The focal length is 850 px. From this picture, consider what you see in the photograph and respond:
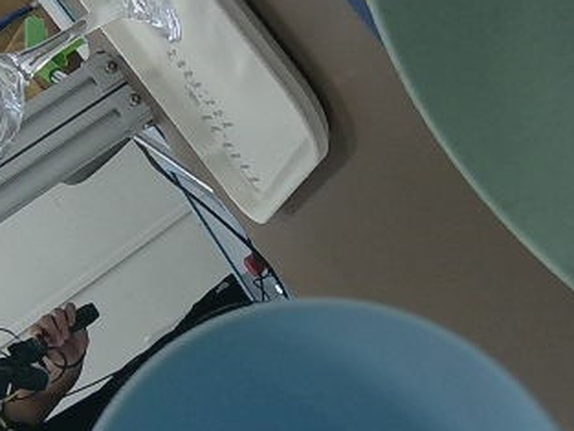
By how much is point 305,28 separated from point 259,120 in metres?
0.122

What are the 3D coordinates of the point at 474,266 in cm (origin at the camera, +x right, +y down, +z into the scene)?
(7.9, 2.2, 36.6)

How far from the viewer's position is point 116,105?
2.176 ft

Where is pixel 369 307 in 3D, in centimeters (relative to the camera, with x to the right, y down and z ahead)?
(1.5, 1.7, 16.0)

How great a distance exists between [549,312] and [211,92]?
0.843 ft

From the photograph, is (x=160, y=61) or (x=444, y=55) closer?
(x=444, y=55)

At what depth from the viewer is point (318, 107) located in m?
0.385

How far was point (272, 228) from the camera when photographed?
61.2 centimetres

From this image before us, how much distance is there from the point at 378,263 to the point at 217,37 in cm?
14.8

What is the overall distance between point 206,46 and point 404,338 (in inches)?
13.29

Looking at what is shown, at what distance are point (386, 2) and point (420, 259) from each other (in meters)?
0.247

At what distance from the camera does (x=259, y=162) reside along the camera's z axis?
52.5cm

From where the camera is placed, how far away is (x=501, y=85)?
0.189m

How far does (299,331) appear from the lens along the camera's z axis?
0.536 feet

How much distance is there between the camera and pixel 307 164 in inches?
16.73

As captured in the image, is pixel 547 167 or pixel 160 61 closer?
pixel 547 167

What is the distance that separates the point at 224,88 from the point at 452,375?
35.1cm

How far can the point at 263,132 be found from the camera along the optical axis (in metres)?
0.481

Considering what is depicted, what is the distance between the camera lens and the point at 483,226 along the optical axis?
335 millimetres

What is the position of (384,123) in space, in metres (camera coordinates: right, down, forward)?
(0.040, -0.037, 0.349)
